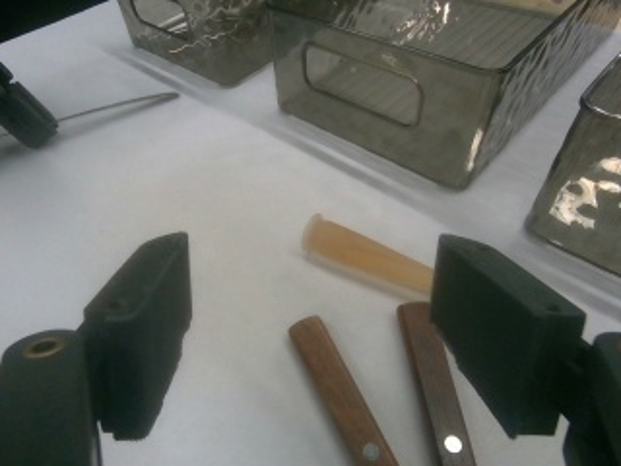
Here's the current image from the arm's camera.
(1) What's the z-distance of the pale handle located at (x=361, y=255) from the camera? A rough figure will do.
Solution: 21 cm
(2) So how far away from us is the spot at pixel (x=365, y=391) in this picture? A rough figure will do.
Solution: 18 cm
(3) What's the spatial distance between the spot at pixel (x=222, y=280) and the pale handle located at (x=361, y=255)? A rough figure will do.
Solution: 7 cm
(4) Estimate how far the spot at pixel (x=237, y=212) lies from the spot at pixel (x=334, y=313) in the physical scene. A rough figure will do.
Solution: 9 cm
